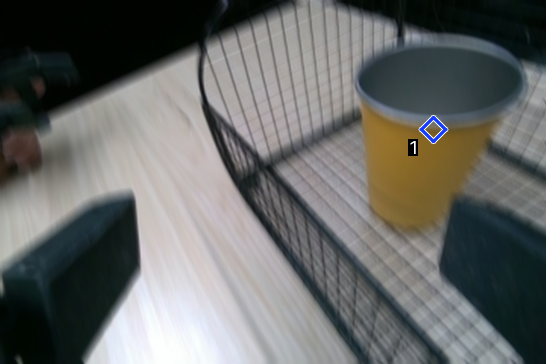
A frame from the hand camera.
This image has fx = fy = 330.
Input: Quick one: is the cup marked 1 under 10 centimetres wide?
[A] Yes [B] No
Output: A
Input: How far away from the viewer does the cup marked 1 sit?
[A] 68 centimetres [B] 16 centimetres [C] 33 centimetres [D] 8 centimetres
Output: B
